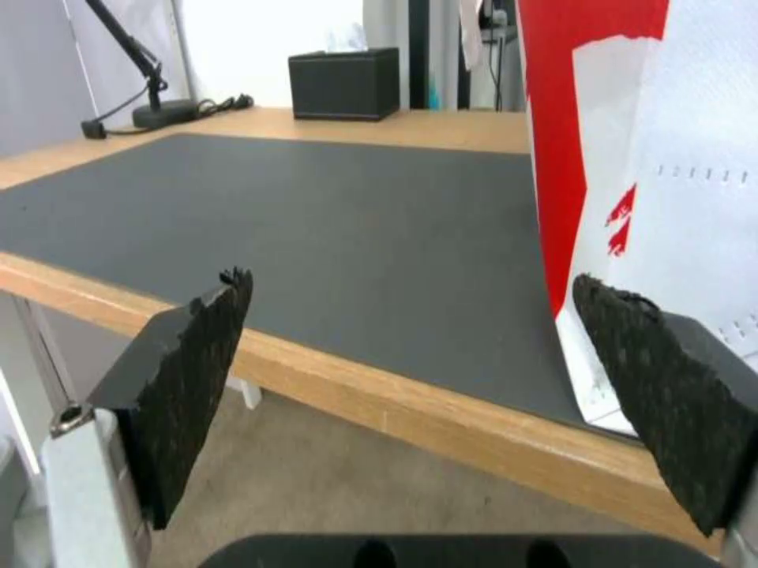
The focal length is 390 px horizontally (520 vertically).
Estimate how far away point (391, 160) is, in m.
0.568
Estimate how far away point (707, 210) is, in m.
0.169
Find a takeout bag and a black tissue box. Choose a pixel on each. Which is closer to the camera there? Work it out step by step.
Takeout bag: at (688, 211), depth ~ 17.2 cm
Black tissue box: at (354, 85), depth ~ 75.3 cm
Compare the depths: 17.2 < 75.3
Closer to the camera: takeout bag
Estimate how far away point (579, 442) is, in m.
0.219
